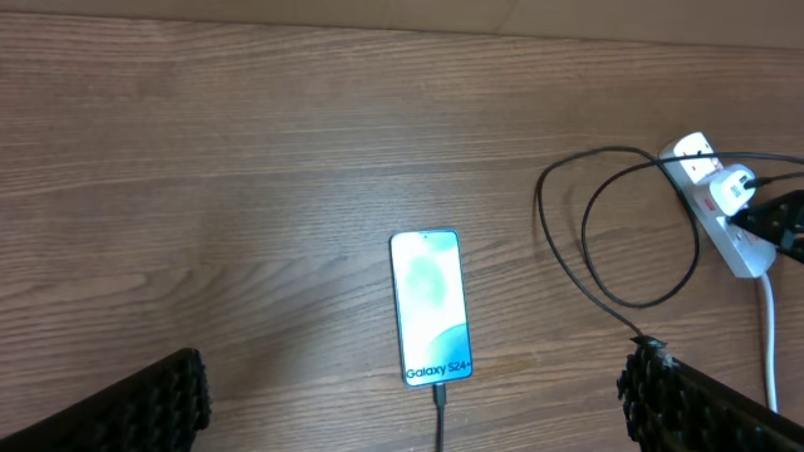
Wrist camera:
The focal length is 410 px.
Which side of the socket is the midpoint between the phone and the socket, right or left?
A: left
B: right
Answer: A
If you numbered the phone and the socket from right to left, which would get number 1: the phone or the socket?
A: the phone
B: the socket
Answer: B
